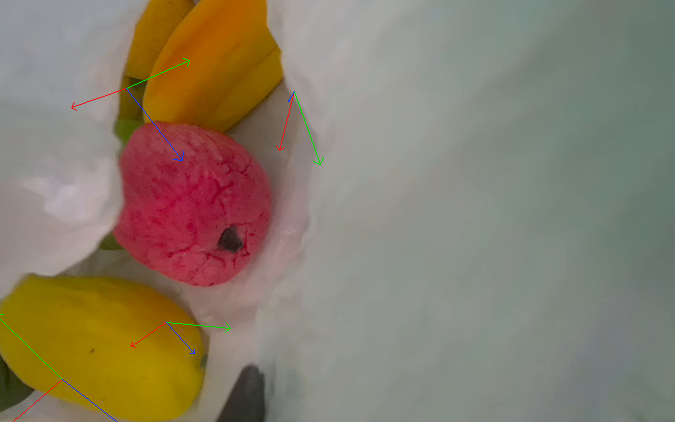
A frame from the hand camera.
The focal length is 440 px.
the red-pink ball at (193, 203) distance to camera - 0.180 m
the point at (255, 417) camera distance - 0.084 m
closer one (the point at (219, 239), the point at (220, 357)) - the point at (219, 239)
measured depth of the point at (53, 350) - 0.208 m
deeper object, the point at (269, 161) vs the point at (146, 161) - the point at (269, 161)
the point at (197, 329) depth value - 0.224 m
